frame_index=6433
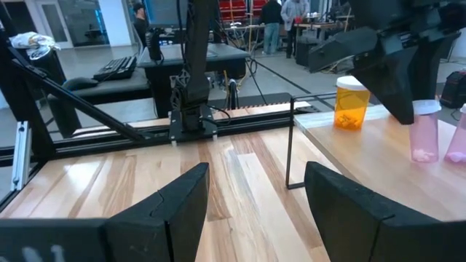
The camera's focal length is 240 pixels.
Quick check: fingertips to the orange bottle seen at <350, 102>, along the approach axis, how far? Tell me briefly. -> 210 millimeters in the pointing direction.
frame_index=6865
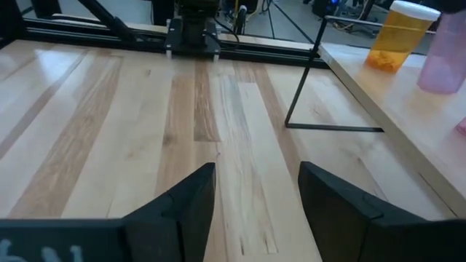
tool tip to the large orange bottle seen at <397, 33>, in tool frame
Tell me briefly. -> The fingertips need to go 161 millimeters to the right, 67 millimeters up and 175 millimeters forward.
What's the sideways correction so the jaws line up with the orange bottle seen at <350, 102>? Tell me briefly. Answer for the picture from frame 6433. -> Probably 140 millimeters to the right.
